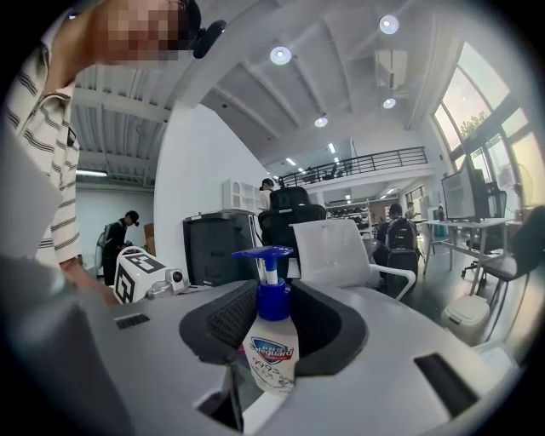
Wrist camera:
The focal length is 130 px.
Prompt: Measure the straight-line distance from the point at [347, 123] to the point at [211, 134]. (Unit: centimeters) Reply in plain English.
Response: Going straight from the point at [347, 123] to the point at [211, 134] covers 558.1 cm.

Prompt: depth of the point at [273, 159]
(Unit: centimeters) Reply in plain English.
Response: Measured from the camera, the point at [273, 159] is 618.4 cm away.

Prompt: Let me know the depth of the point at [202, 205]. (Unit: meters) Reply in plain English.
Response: The distance between the lens and the point at [202, 205] is 2.062 m.

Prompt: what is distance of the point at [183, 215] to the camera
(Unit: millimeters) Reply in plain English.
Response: The distance from the camera to the point at [183, 215] is 1073 mm.

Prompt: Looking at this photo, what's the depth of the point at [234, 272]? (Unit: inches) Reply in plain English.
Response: Seen from the camera, the point at [234, 272] lies at a depth of 37.3 in.

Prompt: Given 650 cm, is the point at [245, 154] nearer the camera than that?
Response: Yes

